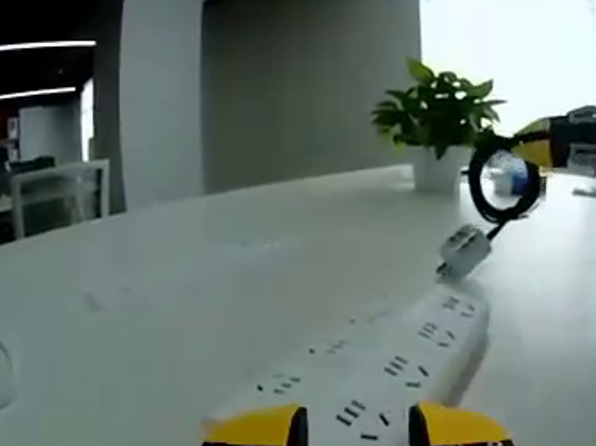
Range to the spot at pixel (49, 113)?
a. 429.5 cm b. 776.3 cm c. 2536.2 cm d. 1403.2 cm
a
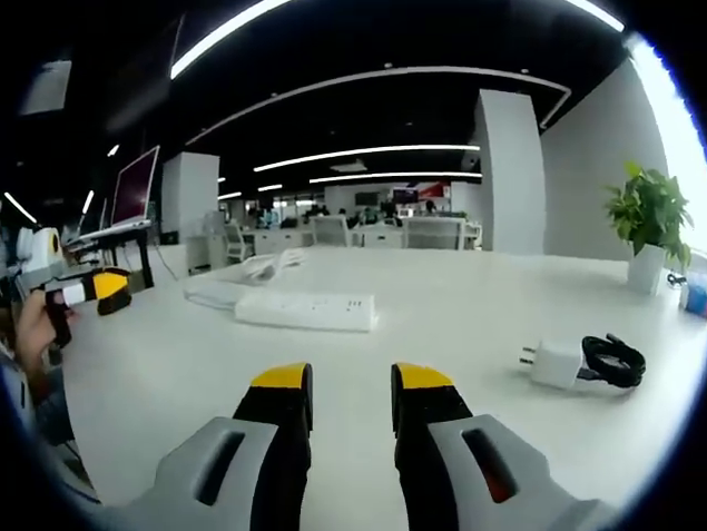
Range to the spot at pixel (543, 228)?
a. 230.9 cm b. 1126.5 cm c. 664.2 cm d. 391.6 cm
a
